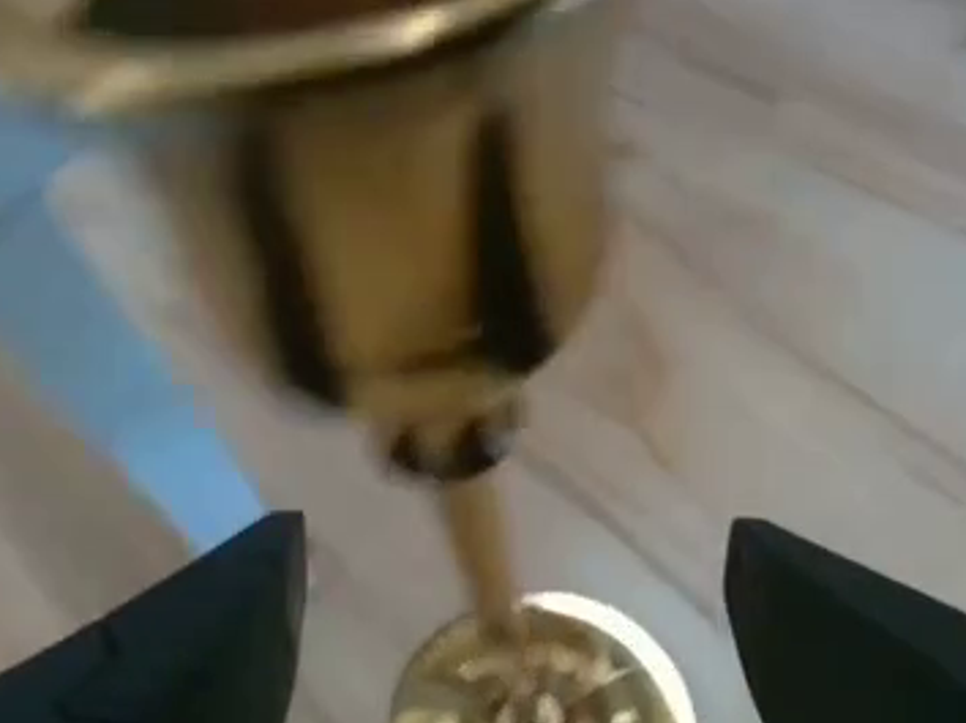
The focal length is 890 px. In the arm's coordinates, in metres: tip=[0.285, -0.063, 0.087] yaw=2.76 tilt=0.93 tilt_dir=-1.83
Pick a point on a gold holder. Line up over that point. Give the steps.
Gold holder: pixel (500, 683)
Spot straight below the gripper: (555, 720)
Offset right in the image: about -0.012 m
Offset up in the image: about 0.009 m
Image right, in the arm's axes = (cos(yaw), sin(yaw)) = (cos(2.76), sin(2.76)) = (-0.928, 0.372)
Image up, in the arm's axes = (-sin(yaw), cos(yaw)) = (-0.372, -0.928)
Move = offset right * image right + offset up * image up = -0.012 * (-0.928, 0.372) + 0.009 * (-0.372, -0.928) = (0.008, -0.013) m
Goal = tip + move = (0.285, -0.063) + (0.008, -0.013) = (0.293, -0.076) m
Length of the move = sqrt(0.008^2 + (-0.013)^2) = 0.015 m
Lined up already (within 0.02 m)? 0.015 < 0.02, so yes
